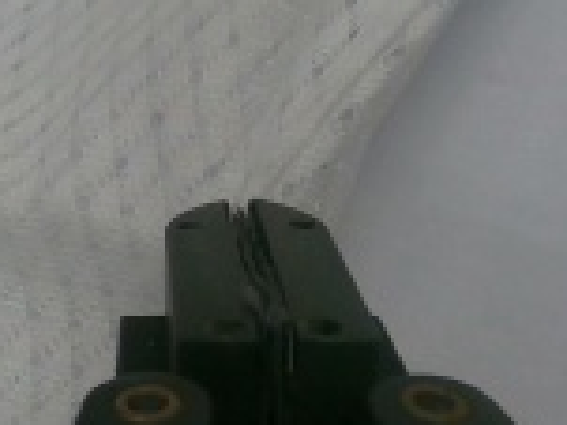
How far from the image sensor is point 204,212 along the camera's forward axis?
105mm

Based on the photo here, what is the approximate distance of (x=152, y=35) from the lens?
160 millimetres

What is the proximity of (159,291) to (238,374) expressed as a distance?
56 millimetres

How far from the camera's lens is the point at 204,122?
14.7 cm

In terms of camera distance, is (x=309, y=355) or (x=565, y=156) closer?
(x=309, y=355)

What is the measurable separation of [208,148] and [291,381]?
0.07m

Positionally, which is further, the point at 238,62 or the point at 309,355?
the point at 238,62

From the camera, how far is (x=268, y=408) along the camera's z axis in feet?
0.27

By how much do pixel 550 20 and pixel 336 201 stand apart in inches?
2.32

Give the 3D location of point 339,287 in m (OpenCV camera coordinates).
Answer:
(0.006, 0.008, 0.089)

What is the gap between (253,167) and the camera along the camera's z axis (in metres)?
0.14

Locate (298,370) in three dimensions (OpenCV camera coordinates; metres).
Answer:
(0.001, 0.015, 0.079)

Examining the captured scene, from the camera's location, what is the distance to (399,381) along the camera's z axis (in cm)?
7.7

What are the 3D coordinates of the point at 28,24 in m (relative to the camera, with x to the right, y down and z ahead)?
(-0.054, -0.039, 0.166)

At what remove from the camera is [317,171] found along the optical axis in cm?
13.4

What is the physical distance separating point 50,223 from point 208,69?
41 mm

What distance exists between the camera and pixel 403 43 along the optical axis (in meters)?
0.14

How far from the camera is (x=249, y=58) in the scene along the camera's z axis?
0.490 feet

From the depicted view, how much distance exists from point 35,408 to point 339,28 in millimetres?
82
